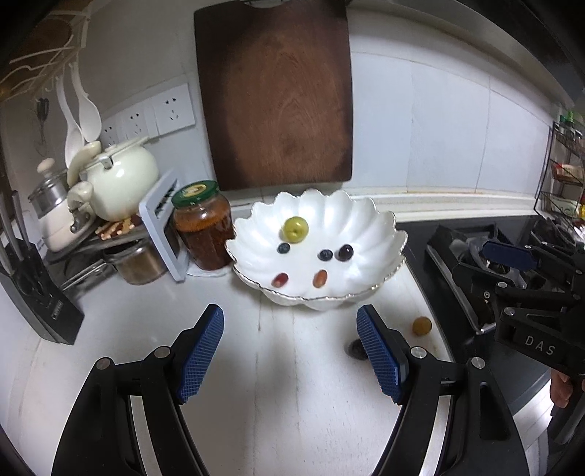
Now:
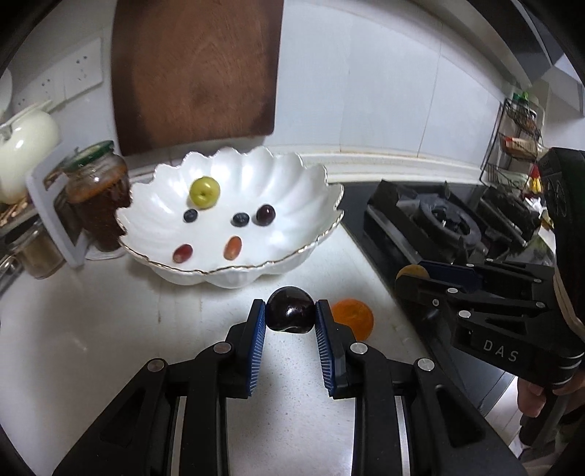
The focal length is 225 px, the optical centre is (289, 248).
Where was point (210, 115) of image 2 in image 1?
[298, 163]
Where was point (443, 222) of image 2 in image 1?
[487, 262]
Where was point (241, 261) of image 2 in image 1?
[327, 290]
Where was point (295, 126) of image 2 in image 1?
[369, 171]
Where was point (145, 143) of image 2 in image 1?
[242, 182]
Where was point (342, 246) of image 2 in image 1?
[404, 281]
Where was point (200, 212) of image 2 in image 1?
[292, 246]
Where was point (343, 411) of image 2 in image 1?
[387, 404]
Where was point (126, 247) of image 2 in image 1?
[241, 274]
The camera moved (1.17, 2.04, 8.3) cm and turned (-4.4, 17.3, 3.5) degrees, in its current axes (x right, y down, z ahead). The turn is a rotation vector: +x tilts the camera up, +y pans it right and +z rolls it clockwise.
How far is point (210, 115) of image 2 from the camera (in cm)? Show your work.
In image 1: (298, 163)
Lens distortion: too large to triangulate
Estimated depth ≈ 29.0 cm
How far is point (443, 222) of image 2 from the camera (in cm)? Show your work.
In image 1: (487, 262)
Lens distortion: too large to triangulate
Estimated depth ≈ 28.2 cm
